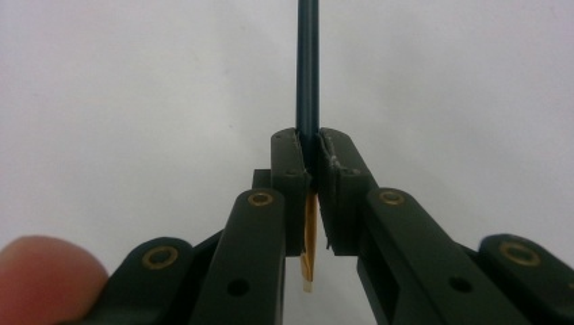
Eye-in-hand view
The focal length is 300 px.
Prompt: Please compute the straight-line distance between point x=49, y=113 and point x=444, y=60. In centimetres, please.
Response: 22.6 cm.

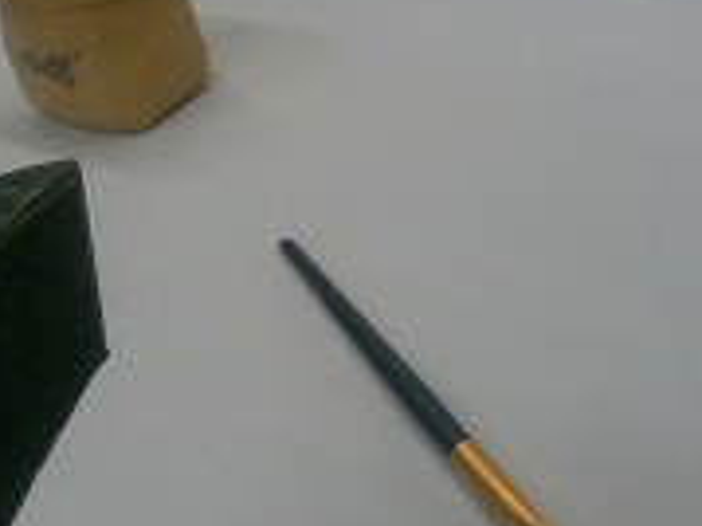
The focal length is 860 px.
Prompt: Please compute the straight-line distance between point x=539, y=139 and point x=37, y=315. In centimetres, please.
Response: 25.4 cm.

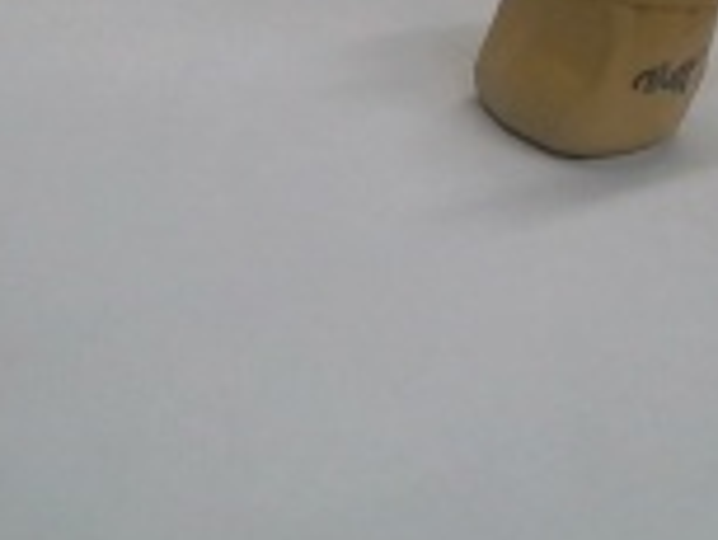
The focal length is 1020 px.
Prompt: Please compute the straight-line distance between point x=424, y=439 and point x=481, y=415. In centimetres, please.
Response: 1.8 cm.

